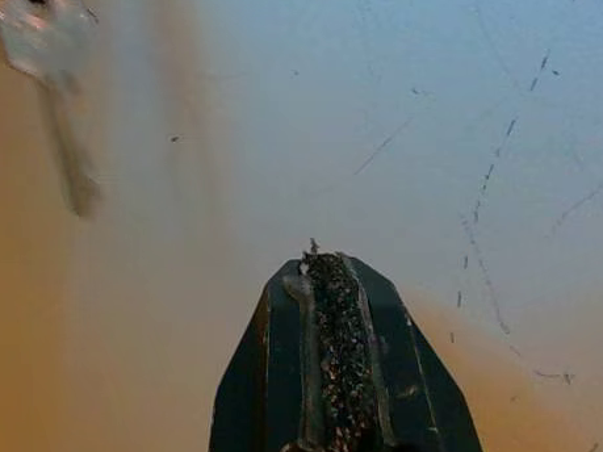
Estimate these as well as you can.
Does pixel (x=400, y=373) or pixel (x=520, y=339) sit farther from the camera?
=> pixel (x=520, y=339)
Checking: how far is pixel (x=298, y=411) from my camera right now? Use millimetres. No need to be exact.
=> 70
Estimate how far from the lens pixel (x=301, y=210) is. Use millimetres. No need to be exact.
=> 133
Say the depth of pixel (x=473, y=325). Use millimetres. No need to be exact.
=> 119
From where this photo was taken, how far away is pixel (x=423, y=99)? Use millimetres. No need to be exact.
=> 113
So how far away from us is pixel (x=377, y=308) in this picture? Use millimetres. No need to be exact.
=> 82
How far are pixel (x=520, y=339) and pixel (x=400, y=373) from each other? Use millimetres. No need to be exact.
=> 52
